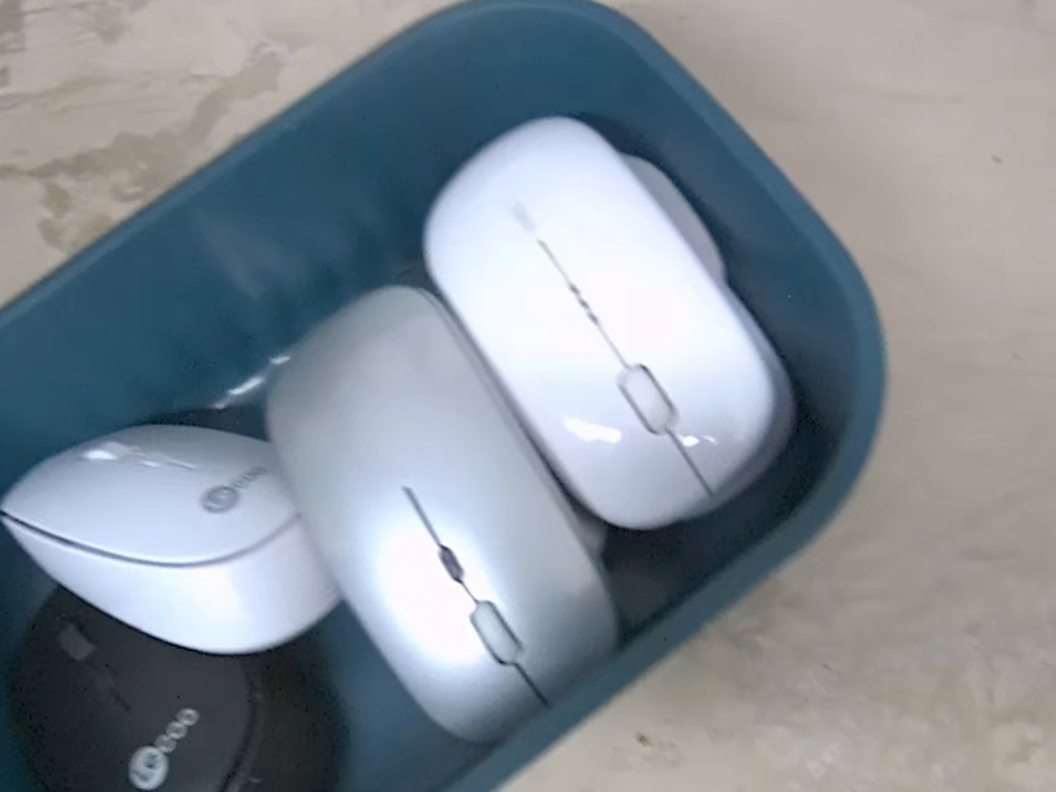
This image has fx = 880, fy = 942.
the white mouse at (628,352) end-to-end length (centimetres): 11
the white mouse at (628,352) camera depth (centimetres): 21
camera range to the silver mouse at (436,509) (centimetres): 21
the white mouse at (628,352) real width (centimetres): 6
